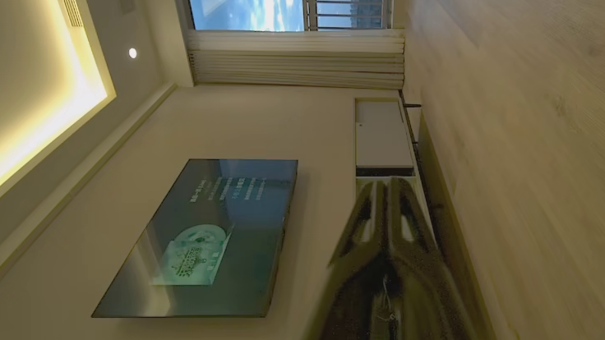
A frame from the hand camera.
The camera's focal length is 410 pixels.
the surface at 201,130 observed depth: 353 centimeters
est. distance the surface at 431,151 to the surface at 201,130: 188 centimeters
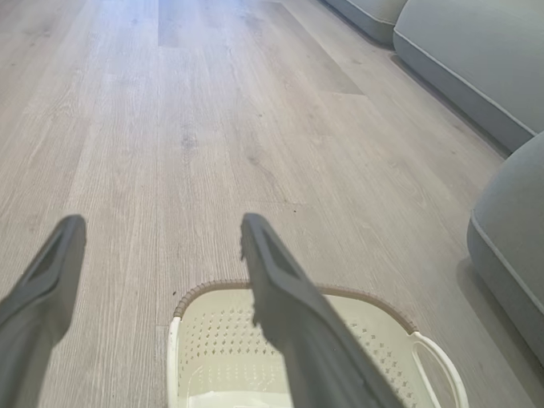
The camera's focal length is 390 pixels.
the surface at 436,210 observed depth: 105 centimeters
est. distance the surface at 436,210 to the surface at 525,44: 63 centimeters
